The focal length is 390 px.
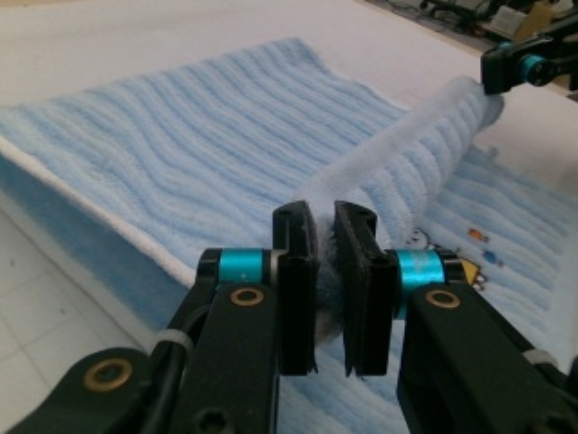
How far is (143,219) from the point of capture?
0.174 meters

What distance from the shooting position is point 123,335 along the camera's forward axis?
14.0cm

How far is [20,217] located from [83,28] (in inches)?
8.54

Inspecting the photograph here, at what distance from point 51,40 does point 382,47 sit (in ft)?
1.040

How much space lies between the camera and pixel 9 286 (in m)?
0.143

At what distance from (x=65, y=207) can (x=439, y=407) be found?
0.154 meters

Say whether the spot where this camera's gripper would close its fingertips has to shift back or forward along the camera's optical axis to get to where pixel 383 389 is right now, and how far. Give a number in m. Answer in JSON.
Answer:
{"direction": "forward", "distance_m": 0.023}

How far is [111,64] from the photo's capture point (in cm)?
27.8

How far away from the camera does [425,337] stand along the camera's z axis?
0.063 m

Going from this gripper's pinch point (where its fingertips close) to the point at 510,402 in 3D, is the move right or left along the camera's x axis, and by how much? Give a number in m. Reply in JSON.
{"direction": "right", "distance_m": 0.019}

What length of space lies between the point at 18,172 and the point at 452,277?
17.3 cm

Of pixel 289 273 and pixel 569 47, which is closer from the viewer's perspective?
pixel 289 273

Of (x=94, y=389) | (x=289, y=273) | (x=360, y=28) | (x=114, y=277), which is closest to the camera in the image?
(x=94, y=389)

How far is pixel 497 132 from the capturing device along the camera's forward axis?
33.4cm

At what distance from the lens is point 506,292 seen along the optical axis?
19.9cm

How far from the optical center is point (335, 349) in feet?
0.479

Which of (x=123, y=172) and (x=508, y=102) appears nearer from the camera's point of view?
(x=123, y=172)

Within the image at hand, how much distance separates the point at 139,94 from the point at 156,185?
7.6cm

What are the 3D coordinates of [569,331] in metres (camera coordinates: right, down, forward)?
(0.134, 0.055, 0.189)

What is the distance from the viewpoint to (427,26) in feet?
9.608

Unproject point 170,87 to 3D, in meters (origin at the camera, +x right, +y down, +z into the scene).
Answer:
(-0.076, -0.083, 0.249)

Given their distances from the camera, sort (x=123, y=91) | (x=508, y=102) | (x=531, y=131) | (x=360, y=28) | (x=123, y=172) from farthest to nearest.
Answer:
1. (x=360, y=28)
2. (x=508, y=102)
3. (x=531, y=131)
4. (x=123, y=91)
5. (x=123, y=172)

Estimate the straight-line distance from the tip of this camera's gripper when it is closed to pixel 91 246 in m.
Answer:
0.098

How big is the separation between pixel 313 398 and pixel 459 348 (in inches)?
3.67

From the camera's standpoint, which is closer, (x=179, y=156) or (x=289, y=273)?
(x=289, y=273)

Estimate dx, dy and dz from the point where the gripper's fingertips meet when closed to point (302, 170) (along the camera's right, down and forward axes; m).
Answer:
(0.000, -0.034, 0.116)

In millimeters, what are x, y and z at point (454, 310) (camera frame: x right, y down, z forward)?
(28, 16, 66)
